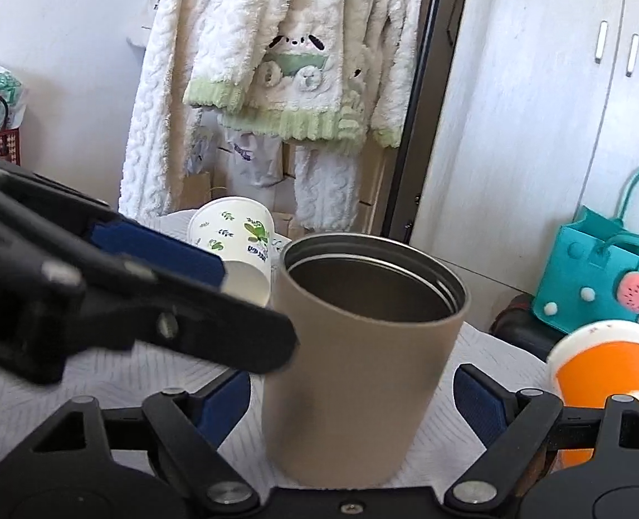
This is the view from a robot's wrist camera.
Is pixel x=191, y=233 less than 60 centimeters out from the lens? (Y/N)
Y
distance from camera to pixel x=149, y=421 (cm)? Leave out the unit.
7.8
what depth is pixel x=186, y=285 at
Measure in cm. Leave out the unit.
8.3
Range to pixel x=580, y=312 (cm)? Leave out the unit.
63.1
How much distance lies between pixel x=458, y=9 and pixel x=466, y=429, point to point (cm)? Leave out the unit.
119.1
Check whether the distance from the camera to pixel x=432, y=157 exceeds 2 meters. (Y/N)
N
